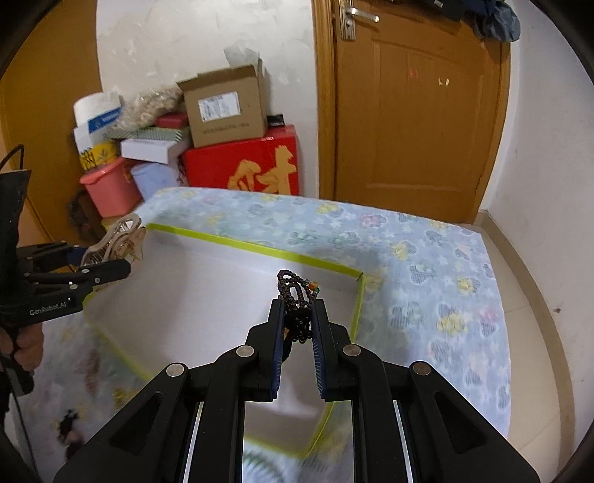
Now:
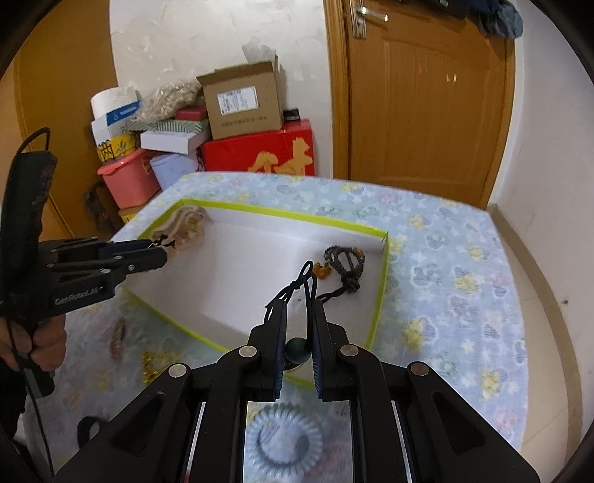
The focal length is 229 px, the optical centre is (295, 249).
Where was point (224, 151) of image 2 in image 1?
[206, 159]
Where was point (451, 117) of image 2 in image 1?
[443, 122]
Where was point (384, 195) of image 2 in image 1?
[365, 217]
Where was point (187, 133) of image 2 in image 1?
[167, 141]
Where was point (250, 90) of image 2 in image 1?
[232, 95]
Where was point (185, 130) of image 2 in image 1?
[165, 138]
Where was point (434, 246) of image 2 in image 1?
[417, 280]
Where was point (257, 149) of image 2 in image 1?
[239, 157]
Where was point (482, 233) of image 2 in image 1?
[473, 259]
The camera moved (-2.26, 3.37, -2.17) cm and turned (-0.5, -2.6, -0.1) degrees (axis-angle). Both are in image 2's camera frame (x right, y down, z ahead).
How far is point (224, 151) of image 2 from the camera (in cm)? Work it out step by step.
Match in image 1: (206, 159)
Lens distortion: too large to triangulate
Depth by eye ≈ 71.3 cm
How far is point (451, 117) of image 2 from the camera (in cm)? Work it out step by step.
Match in image 1: (443, 122)
Lens distortion: too large to triangulate
Depth by eye ≈ 67.2 cm
